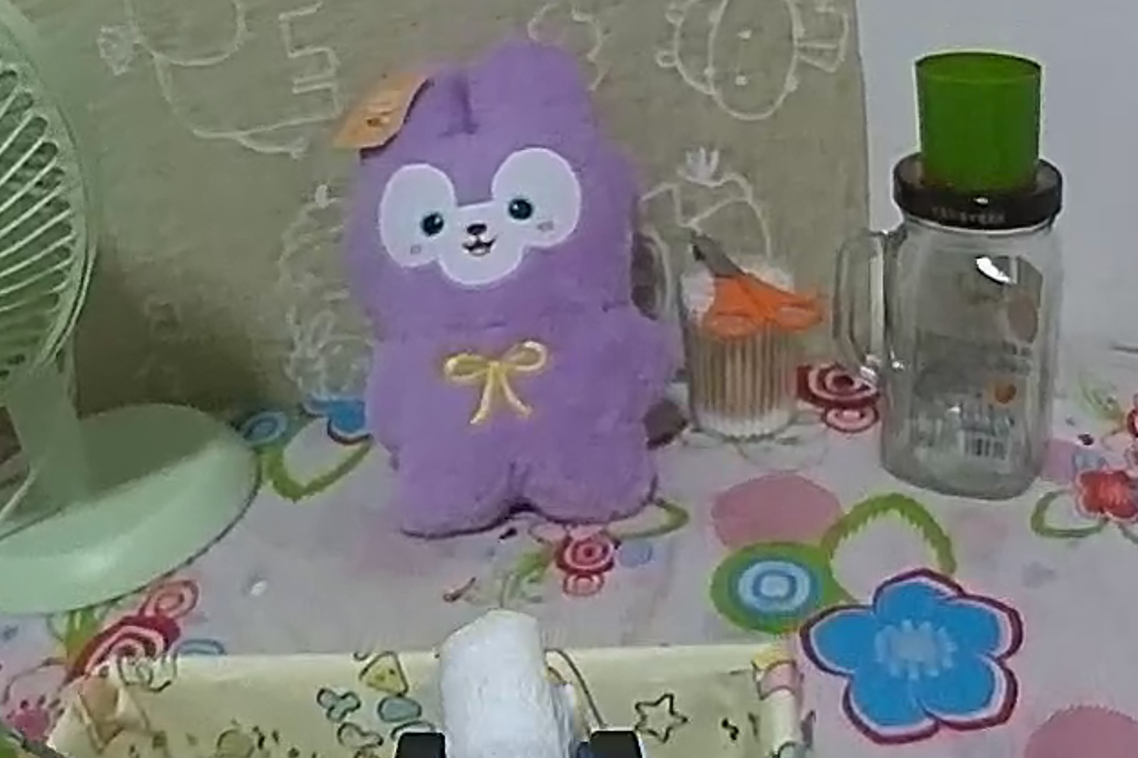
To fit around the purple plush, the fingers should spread 12.2 cm.
